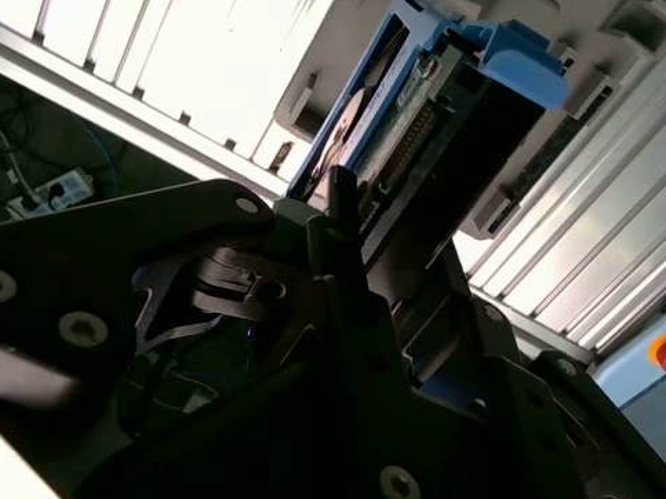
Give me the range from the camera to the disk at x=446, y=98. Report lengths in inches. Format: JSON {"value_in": 5.0}
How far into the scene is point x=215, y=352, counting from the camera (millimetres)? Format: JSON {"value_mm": 1639}
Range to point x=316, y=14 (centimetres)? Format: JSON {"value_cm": 39.6}
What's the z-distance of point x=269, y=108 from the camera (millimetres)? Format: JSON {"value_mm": 431}
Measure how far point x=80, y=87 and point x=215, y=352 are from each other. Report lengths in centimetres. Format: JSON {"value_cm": 129.3}
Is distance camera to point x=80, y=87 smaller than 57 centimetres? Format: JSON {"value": true}
